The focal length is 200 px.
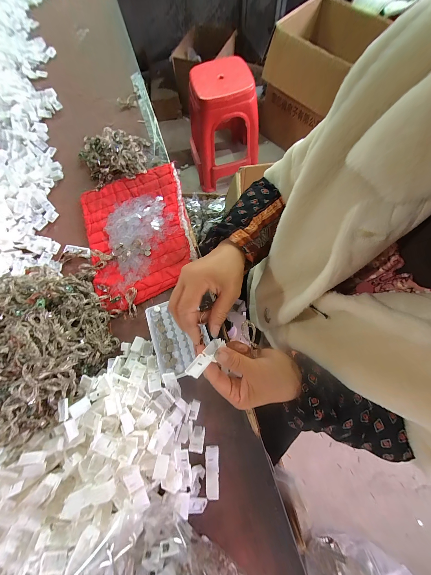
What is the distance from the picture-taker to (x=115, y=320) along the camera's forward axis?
39.3 centimetres

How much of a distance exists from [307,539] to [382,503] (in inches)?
14.56

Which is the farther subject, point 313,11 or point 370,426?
point 313,11

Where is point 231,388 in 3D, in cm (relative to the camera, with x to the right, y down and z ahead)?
(2.0, 12.1, 24.4)

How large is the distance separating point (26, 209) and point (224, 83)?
3.371ft

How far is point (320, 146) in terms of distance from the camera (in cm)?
20.5

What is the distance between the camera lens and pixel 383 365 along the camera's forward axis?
200 mm

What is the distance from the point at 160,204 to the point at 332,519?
1.33 meters

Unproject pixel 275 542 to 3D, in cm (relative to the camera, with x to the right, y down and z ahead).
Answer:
(8.5, 35.8, 28.6)

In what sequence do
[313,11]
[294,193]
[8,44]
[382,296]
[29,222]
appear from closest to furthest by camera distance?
[382,296] → [294,193] → [29,222] → [8,44] → [313,11]

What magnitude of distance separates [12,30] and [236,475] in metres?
1.50

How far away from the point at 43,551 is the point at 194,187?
1.57 meters

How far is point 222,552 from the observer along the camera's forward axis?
10.88 inches

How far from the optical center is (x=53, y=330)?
31.7cm

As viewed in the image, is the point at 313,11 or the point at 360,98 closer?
the point at 360,98

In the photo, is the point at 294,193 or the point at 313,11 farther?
the point at 313,11

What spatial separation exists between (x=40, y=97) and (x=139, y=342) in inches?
30.99

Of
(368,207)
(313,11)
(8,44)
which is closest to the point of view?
(368,207)

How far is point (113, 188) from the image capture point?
477 millimetres

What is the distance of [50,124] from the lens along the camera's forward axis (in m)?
0.57

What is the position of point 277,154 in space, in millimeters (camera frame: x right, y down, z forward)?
(446, -954, 1457)

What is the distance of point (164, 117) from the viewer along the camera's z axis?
162.6 cm

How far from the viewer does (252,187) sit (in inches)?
13.59
